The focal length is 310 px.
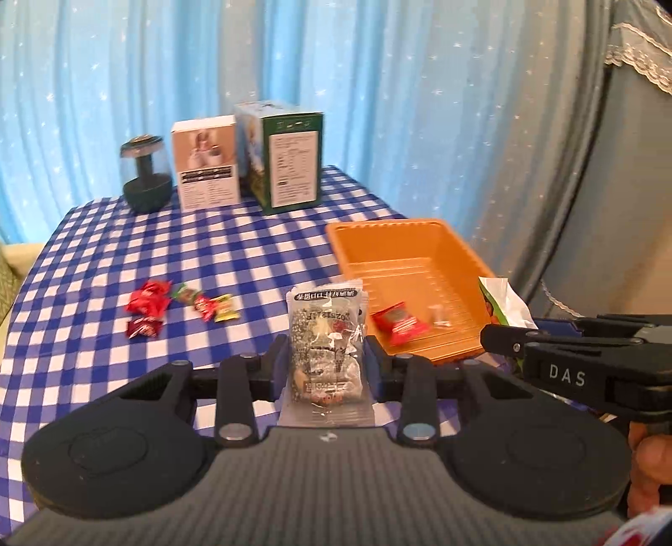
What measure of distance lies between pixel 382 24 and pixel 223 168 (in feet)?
2.094

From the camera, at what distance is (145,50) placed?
612 millimetres

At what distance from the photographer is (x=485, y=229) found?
122.1cm

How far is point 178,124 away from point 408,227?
51.1 centimetres

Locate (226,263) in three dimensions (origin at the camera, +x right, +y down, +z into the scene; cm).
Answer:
(-16.4, -0.5, 49.7)

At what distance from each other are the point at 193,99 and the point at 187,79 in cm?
6.9

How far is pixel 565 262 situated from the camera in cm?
99.8

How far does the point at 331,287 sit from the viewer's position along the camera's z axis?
16.7 cm

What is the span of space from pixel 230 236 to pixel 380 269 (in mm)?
275

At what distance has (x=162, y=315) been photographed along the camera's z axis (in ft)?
1.280

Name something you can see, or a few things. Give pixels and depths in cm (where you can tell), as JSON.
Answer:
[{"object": "blue-and-white checked cloth", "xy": [235, 252], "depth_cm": 52.0}, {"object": "ribbed orange plastic tray", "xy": [420, 235], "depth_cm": 51.9}, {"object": "clear printed packet", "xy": [324, 336]}, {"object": "dark jar", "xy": [147, 177], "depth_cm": 61.2}, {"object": "crinkled red wrapper", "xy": [397, 324], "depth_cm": 37.0}]

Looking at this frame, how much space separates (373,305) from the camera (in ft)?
1.439

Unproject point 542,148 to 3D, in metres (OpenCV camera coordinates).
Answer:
(0.820, -0.446, 0.924)

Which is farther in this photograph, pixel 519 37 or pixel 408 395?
pixel 519 37

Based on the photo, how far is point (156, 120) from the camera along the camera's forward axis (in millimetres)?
752

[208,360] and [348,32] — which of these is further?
[348,32]

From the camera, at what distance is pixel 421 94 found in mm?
821

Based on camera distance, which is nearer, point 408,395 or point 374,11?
point 408,395
